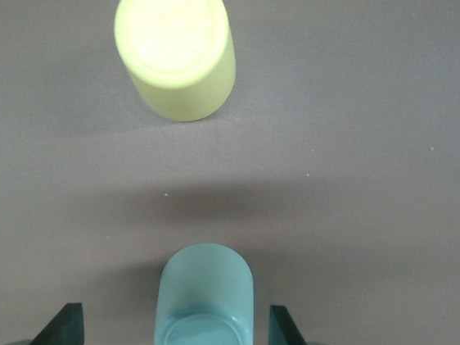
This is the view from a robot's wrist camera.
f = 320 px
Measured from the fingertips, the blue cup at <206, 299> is 17 millimeters away.
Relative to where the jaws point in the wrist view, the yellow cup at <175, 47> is 134 millimeters up.
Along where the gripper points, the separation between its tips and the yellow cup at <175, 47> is 6 millimeters.
